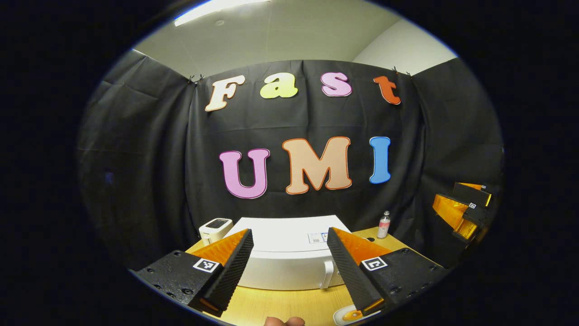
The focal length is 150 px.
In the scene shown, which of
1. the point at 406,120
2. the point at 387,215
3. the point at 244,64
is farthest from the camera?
the point at 244,64

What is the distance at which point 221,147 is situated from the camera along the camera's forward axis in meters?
0.781

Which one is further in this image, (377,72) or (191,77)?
(191,77)

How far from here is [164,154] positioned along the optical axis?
2.069ft

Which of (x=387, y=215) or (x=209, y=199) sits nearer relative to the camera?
(x=387, y=215)

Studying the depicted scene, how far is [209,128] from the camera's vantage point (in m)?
0.790

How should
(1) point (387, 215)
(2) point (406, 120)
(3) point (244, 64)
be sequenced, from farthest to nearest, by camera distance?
(3) point (244, 64)
(2) point (406, 120)
(1) point (387, 215)

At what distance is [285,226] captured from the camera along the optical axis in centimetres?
47.3

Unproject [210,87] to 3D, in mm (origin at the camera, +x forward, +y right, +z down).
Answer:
(801, -581, -662)

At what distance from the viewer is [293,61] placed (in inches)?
30.10

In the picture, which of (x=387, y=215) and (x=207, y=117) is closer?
(x=387, y=215)

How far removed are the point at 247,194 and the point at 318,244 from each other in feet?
1.755

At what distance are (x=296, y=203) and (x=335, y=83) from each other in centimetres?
85.7

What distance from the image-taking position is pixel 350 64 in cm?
73.4

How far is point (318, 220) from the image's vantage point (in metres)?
0.505

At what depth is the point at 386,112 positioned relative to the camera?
2.333ft

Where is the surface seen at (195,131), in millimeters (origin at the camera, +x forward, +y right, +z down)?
(797, -627, -267)

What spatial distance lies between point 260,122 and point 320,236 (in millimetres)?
693

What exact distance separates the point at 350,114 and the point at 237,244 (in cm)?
84.8

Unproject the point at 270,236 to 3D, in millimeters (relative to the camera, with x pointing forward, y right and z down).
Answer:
(396, -57, 245)

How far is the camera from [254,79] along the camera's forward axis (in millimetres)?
777

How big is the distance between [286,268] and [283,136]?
67.0cm

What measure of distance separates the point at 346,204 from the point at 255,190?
1.653 ft
